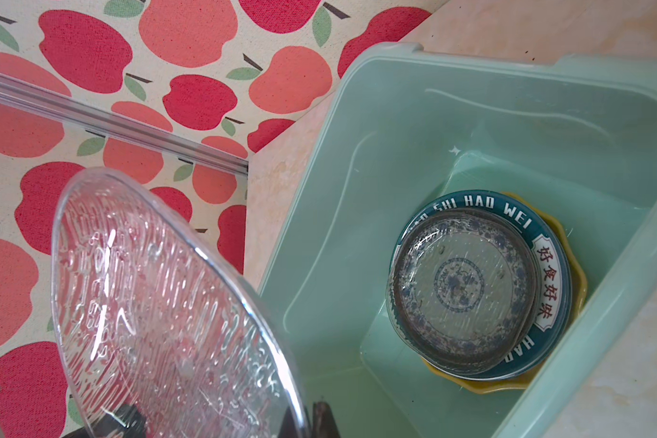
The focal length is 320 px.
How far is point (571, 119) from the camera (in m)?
0.189
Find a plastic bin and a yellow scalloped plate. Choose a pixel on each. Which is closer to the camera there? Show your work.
Plastic bin: pixel (611, 139), depth ≈ 18.4 cm
Yellow scalloped plate: pixel (484, 385), depth ≈ 31.7 cm
Depths: 18.4 < 31.7
Answer: plastic bin
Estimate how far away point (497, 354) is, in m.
0.297
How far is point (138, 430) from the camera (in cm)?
16.7
